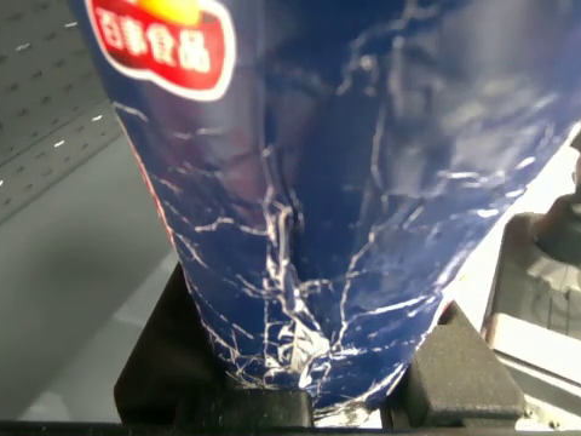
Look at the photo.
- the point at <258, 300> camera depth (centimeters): 5.9
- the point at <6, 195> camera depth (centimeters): 35.6
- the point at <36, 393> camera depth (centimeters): 28.5
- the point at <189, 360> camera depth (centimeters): 7.4
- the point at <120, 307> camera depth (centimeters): 34.2
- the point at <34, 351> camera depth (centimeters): 30.3
